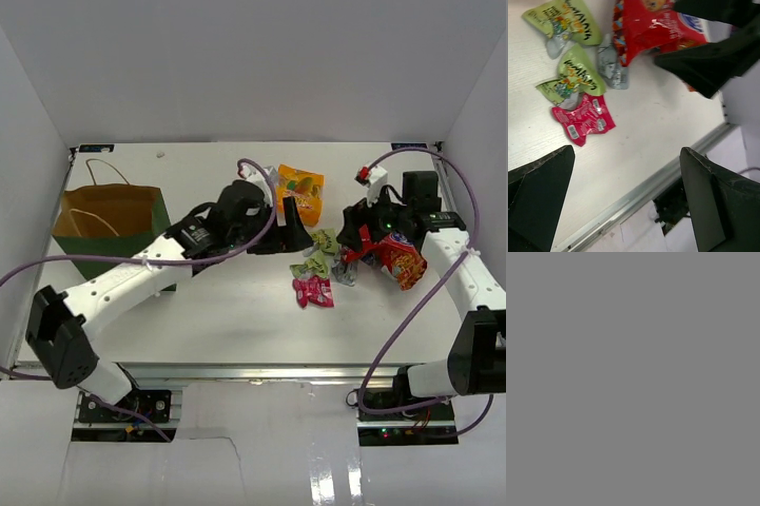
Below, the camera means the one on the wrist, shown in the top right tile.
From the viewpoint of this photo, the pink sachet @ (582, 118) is 33.7 cm away.
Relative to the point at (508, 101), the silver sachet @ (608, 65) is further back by 5.0 cm.
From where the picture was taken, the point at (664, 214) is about 47.5 cm away.
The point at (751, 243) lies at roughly 6.4 cm from the camera.
